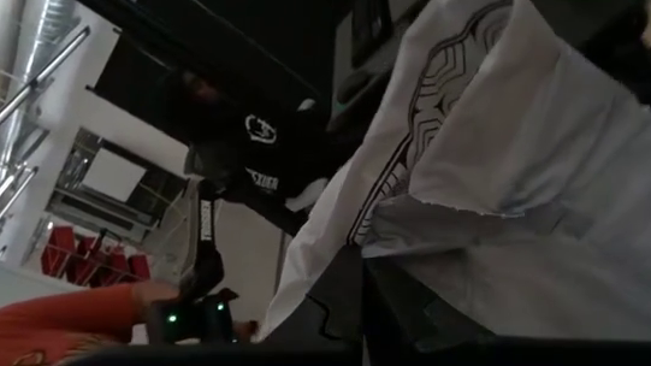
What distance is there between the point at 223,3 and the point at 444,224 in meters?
1.795

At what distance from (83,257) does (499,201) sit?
4.036 metres

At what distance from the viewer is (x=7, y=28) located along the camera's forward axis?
3.492 metres

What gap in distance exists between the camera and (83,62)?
3.796 metres

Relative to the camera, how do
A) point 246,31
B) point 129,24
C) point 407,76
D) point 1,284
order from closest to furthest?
point 407,76
point 129,24
point 246,31
point 1,284

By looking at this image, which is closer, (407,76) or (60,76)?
(407,76)

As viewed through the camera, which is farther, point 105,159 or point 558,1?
point 105,159

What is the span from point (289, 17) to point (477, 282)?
1.817 m

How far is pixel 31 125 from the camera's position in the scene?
3.864 meters

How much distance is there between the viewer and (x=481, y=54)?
0.120m

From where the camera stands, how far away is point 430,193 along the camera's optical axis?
0.118 meters

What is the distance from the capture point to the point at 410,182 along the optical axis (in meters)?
0.116

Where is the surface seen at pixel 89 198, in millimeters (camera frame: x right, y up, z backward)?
(-2480, -159, -4079)

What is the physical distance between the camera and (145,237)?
13.872 ft

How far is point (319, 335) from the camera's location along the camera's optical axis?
6.0cm

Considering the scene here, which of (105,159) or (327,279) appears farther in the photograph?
(105,159)

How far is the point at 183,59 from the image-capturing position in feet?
1.932

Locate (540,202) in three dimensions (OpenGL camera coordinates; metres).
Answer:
(0.070, -0.007, -0.127)

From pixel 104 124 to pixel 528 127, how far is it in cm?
455.4

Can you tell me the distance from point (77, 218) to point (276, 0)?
137.91 inches

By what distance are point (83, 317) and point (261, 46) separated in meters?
1.307

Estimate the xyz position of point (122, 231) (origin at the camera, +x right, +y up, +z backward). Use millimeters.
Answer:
(-2185, -525, -4164)

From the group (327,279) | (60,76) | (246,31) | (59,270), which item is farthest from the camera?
(60,76)
